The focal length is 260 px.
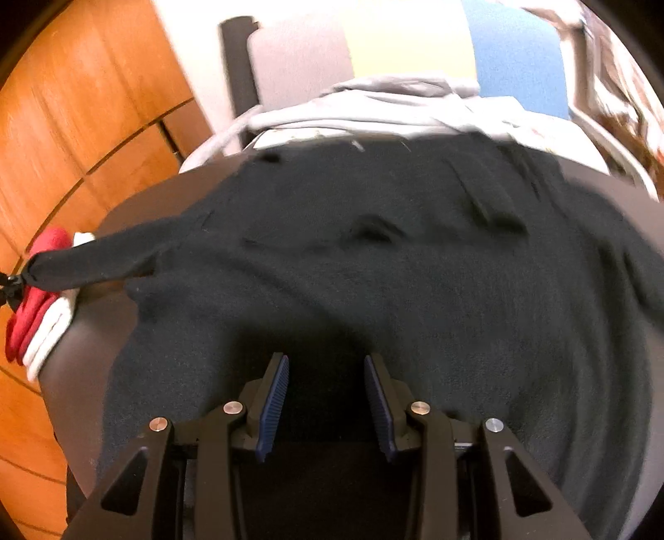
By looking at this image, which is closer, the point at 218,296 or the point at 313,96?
the point at 218,296

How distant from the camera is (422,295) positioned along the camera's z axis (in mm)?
130

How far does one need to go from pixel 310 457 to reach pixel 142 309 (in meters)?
0.163

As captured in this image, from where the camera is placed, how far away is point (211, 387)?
12.0cm

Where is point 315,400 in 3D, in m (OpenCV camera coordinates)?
(-0.005, 0.052, 0.112)

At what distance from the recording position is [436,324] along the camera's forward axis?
12.1 cm

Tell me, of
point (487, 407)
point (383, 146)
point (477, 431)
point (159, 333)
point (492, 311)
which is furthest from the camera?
point (383, 146)

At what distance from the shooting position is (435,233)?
0.513 feet

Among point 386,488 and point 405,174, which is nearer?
point 386,488

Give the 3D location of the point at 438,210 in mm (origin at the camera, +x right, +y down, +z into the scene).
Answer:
(82, -58, 169)

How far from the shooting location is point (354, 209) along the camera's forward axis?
0.584 feet

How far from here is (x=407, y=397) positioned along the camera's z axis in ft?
0.271

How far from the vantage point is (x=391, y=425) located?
0.069 m

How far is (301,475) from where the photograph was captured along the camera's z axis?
0.302ft

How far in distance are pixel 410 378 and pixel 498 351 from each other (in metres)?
0.050

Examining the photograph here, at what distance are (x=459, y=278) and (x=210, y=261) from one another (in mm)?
165

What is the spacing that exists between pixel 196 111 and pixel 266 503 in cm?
150.5
